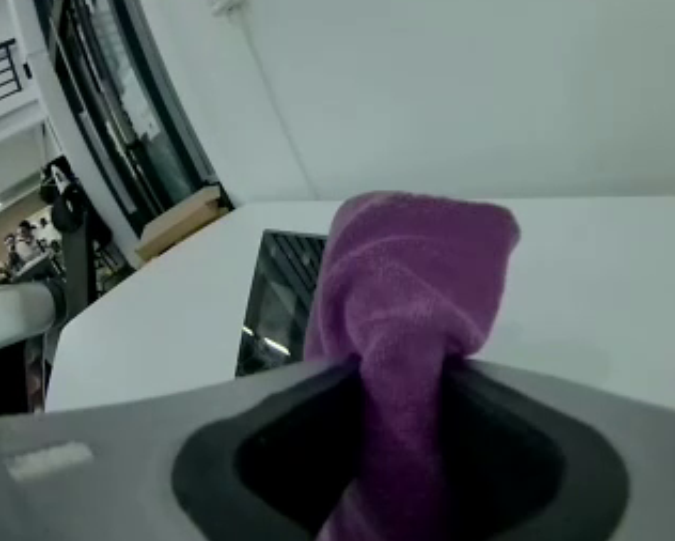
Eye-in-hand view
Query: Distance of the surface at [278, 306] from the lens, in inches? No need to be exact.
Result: 9
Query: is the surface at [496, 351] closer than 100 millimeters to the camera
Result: No
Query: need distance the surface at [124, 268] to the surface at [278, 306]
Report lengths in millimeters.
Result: 4471
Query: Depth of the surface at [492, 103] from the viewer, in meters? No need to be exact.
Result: 0.38
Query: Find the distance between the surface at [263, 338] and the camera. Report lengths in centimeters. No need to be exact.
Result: 24
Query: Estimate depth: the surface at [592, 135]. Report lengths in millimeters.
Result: 320
